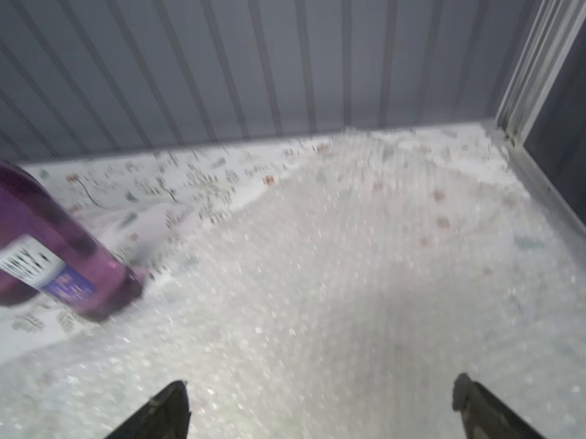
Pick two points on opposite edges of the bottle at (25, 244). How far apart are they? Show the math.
Real size ≈ 5.5 cm
Edges: (9, 273), (52, 199)
Size in pixels = √((52 − 9)² + (273 − 199)²) = 86 px
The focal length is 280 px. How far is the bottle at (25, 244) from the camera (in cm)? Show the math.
Distance from the camera = focal length × real size / size in pixels = 280 × 5.5 / 86 = 17.9 cm
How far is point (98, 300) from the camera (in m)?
0.239
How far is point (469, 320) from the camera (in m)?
0.230
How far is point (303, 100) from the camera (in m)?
0.410
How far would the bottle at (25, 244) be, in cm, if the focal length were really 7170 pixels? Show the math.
Distance from the camera = focal length × real size / size in pixels = 7170 × 5.5 / 86 = 458.5 cm
